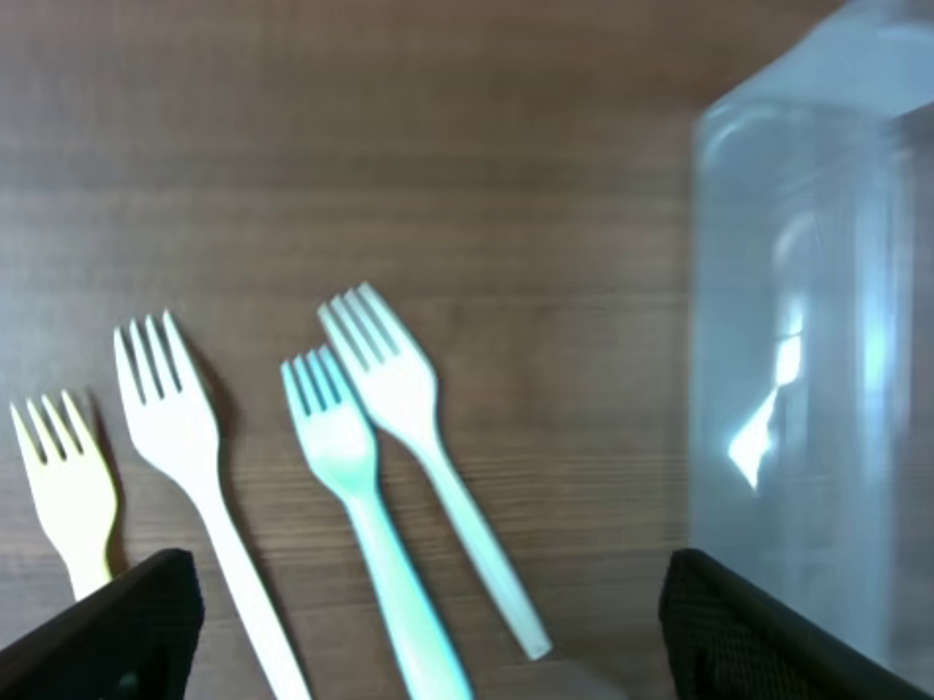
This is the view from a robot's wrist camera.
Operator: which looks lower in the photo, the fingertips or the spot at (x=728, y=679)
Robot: The spot at (x=728, y=679) is lower in the photo.
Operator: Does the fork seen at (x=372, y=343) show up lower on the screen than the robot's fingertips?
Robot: No.
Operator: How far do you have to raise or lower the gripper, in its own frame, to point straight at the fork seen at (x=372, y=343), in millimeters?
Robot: Move the gripper 31 millimeters down.
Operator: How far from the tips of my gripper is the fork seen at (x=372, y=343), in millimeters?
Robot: That's about 156 millimeters.
